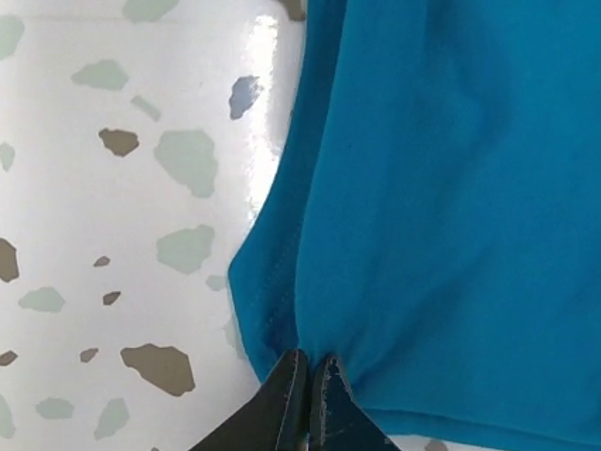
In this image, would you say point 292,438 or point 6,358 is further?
point 6,358

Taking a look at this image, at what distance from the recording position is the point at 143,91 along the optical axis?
0.603ft

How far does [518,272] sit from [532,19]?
0.080m

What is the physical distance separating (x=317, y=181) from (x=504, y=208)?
6.0 cm

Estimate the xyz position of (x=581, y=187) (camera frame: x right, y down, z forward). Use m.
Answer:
(0.091, -0.013, 0.173)

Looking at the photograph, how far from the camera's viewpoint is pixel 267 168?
0.596ft

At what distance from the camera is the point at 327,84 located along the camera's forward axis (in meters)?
0.178

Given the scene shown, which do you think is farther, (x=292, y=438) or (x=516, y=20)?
(x=516, y=20)

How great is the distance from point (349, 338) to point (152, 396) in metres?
0.067

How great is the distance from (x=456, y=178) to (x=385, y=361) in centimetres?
6.2

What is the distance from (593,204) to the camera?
17.3 cm

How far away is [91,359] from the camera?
0.178 m

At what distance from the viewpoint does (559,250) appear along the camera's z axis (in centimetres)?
17.2

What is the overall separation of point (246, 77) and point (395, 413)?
118 mm

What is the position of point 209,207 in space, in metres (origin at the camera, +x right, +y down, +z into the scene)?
(-0.029, -0.006, 0.181)

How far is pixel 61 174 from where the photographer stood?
0.182m

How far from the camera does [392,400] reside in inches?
6.64

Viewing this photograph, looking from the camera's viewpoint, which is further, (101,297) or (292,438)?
(101,297)

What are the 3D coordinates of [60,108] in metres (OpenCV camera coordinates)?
(-0.076, -0.037, 0.184)

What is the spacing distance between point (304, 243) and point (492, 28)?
0.296 feet

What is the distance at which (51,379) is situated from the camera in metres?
0.178
